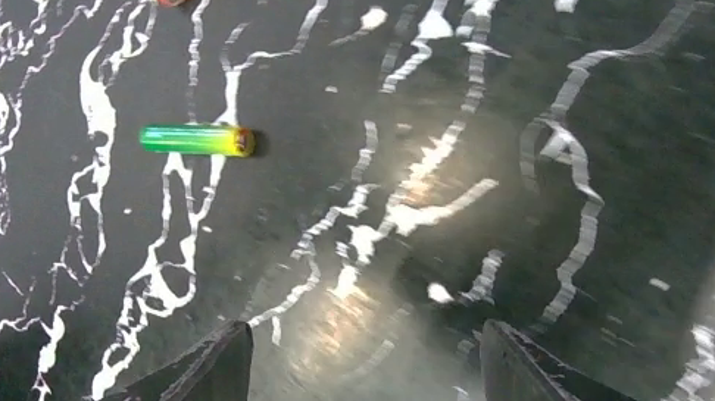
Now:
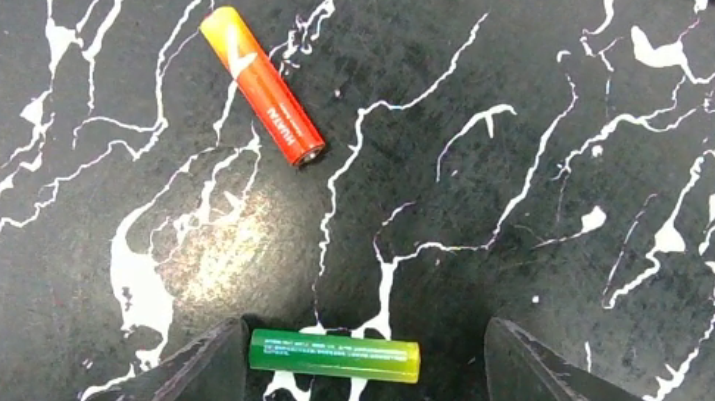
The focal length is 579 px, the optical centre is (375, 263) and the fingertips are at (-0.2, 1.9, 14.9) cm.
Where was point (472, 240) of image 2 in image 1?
[287, 46]
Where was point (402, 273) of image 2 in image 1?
[244, 79]
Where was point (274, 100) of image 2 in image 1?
out of view
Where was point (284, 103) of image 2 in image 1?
out of view
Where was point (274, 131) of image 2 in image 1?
out of view
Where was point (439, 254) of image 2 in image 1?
[267, 61]
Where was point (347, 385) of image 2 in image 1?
[209, 162]
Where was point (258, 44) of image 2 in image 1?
out of view
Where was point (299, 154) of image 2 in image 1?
out of view
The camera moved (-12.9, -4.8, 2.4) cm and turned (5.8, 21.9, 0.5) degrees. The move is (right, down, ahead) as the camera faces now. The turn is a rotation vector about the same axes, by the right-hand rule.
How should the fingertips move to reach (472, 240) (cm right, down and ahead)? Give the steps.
Same point in image 1: (287, 46)
Lens distortion: small
With the camera's turn undone = (287, 46) rotated by (-5.8, -21.9, -0.5) degrees = (39, 87)
Disparity in x = 39 - 472 = -433 px
Pixels from centre = 39 - 375 = -336 px
Depth = (focal length × move right - pixels from centre × move ahead) / disparity = (579 × (-12.9) - (-336) × 2.4) / (-433) = (-7469.1 - (-806.4)) / (-433) = -6662.7 / (-433) = 15.4 cm
Right of the camera = (x - centre x) × depth / focal length = (472 - 375) × 15.4 / 579 = 2.6 cm
Down from the camera = (y - centre y) × depth / focal length = (240 - 263) × 15.4 / 579 = -0.6 cm
From the fingertips = (right, down, depth) - fingertips = (2.6, -0.6, 15.4) - (-0.2, 1.9, 14.9) = (2.8, -2.5, 0.5) cm
Would the fingertips close on that exact spot? no
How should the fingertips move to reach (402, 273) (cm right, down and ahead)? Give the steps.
Same point in image 1: (244, 79)
Lens distortion: small
With the camera's turn undone = (244, 79) rotated by (-5.8, -21.9, -0.5) degrees = (-18, 118)
Disparity in x = -18 - 402 = -420 px
Pixels from centre = -18 - 375 = -393 px
Depth = (focal length × move right - pixels from centre × move ahead) / disparity = (579 × (-12.9) - (-393) × 2.4) / (-420) = (-7469.1 - (-943.2)) / (-420) = -6525.9 / (-420) = 15.5 cm
Right of the camera = (x - centre x) × depth / focal length = (402 - 375) × 15.5 / 579 = 0.7 cm
Down from the camera = (y - centre y) × depth / focal length = (273 - 263) × 15.5 / 579 = 0.3 cm
From the fingertips = (right, down, depth) - fingertips = (0.7, 0.3, 15.5) - (-0.2, 1.9, 14.9) = (0.9, -1.6, 0.6) cm
Would the fingertips close on that exact spot? no
